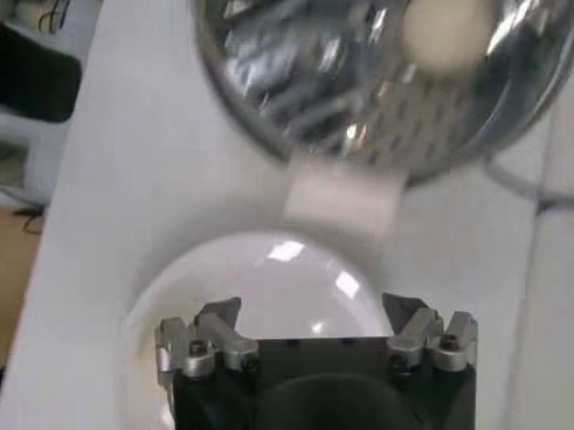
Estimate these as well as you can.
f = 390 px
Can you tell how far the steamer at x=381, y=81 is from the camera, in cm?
Depth: 33.0 cm.
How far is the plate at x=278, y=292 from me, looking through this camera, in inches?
Close to 17.9 in.
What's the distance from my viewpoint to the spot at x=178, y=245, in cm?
Roughly 45.5 cm.
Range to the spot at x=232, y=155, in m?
The depth is 0.468 m.
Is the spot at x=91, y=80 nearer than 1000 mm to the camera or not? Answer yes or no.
yes
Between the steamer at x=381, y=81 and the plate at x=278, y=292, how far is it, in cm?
Close to 25.7 cm.
